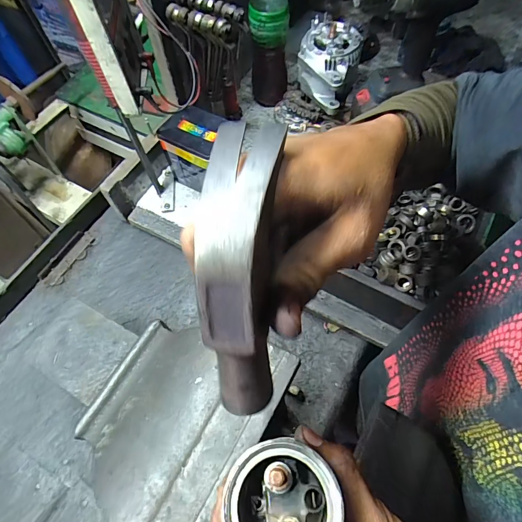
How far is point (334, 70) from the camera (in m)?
0.68
